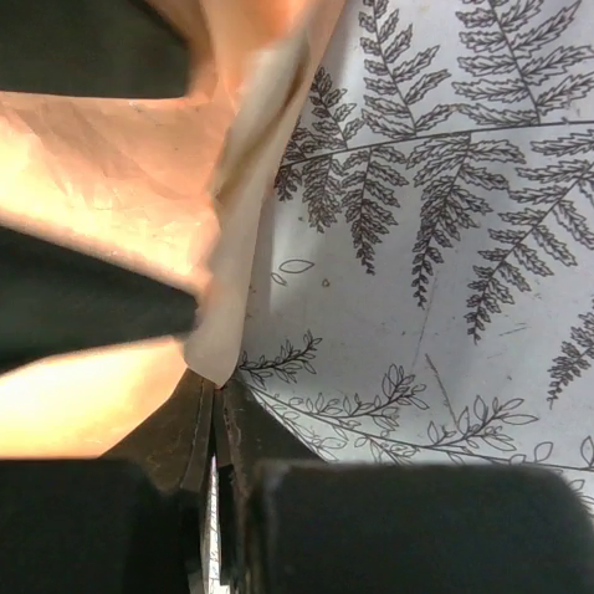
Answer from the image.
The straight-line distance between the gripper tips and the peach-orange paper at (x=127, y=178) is 2.3 inches.
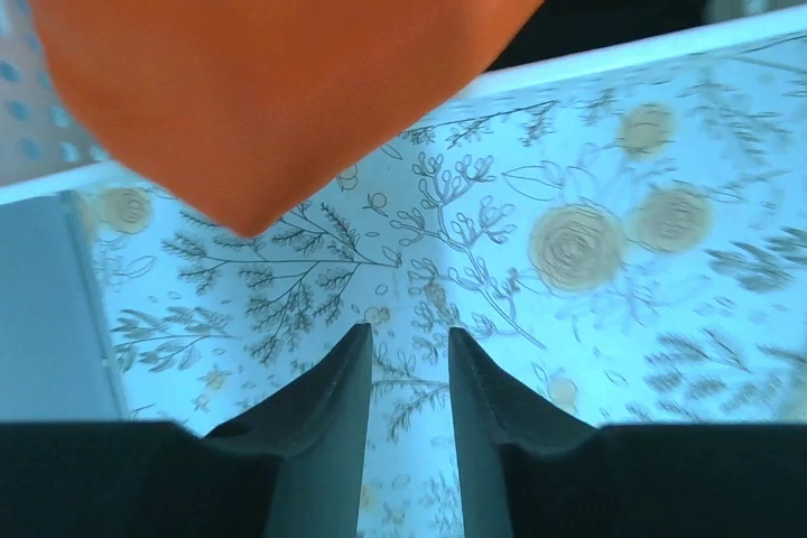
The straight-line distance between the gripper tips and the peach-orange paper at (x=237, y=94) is 3.3 inches.
